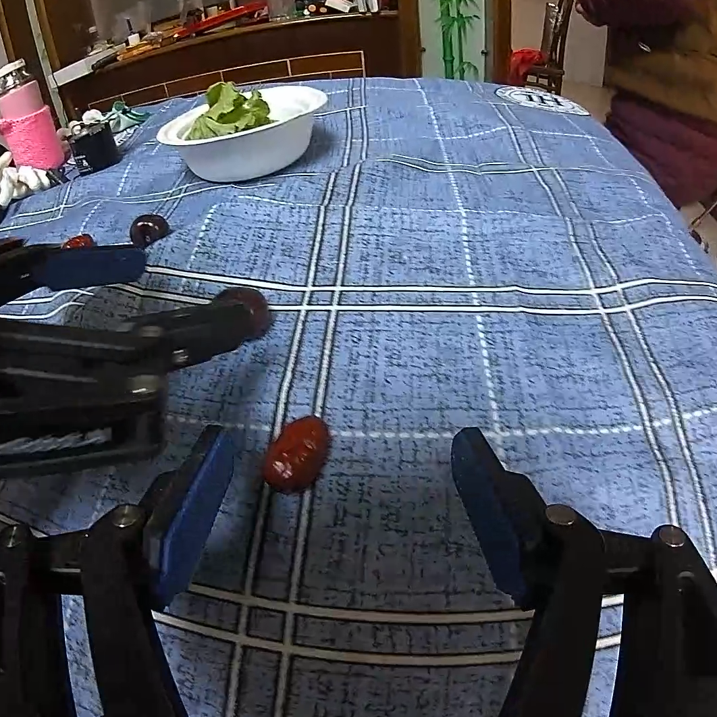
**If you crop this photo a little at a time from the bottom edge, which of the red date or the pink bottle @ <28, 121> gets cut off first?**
the red date

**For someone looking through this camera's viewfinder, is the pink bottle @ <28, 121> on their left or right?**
left

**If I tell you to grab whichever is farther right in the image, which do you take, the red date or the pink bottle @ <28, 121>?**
the red date

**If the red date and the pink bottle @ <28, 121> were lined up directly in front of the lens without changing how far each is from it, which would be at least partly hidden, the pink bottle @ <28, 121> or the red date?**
the pink bottle

